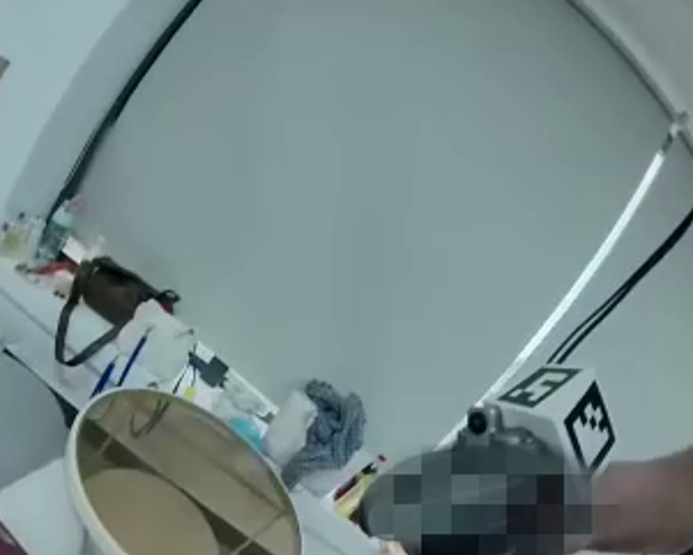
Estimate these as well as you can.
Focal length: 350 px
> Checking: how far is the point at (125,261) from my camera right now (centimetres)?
116.1 centimetres
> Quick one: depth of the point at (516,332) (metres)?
1.273 metres
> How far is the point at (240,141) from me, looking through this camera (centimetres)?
121.0 centimetres
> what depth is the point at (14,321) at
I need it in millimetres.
818 millimetres
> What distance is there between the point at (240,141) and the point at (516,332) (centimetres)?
117.6 centimetres
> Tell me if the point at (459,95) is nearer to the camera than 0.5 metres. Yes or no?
no
